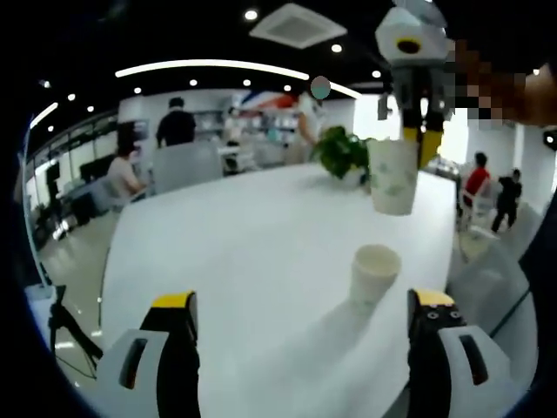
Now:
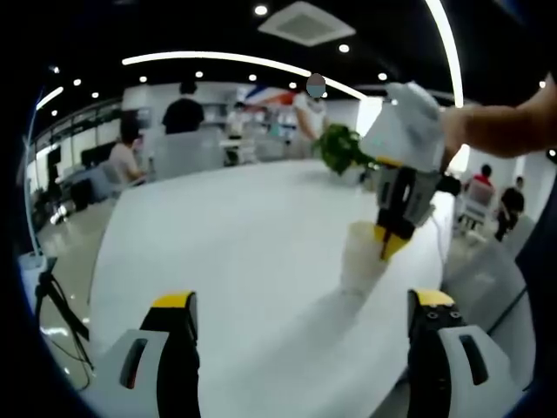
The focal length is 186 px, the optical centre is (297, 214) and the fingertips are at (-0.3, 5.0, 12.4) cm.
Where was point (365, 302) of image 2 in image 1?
[374, 310]
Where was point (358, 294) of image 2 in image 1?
[368, 304]
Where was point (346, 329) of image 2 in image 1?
[356, 340]
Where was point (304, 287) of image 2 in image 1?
[313, 300]
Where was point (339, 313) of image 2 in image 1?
[349, 324]
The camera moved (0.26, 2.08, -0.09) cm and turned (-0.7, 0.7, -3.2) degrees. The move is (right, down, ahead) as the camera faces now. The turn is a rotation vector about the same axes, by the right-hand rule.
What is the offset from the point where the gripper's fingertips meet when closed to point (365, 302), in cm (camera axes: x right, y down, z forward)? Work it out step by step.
Match in image 1: (374, 310)
Lens distortion: too large to triangulate
Depth ≈ 28.2 cm
Right of the camera ≈ 11.7 cm
Down from the camera ≈ 15.3 cm
From the fingertips = (right, down, depth) - fingertips = (11.7, 15.3, 28.2) - (-0.3, 5.0, 12.4) = (12.0, 10.3, 15.8) cm
Between the fingers? no
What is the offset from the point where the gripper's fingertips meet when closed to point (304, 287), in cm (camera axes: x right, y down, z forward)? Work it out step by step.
Match in image 1: (313, 300)
Lens distortion: too large to triangulate
Depth ≈ 31.1 cm
Right of the camera ≈ 1.1 cm
Down from the camera ≈ 13.0 cm
From the fingertips = (right, down, depth) - fingertips = (1.1, 13.0, 31.1) - (-0.3, 5.0, 12.4) = (1.4, 8.0, 18.7) cm
Between the fingers? no
